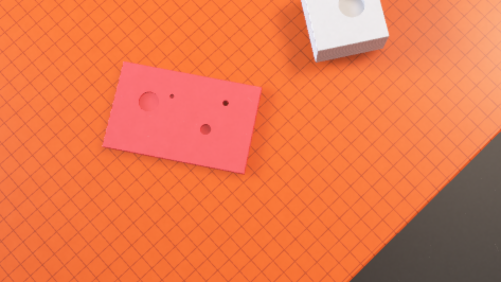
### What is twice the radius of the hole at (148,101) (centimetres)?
2

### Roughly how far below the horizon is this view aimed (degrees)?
81

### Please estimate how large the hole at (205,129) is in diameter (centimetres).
1

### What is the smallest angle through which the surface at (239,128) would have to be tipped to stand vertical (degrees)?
90

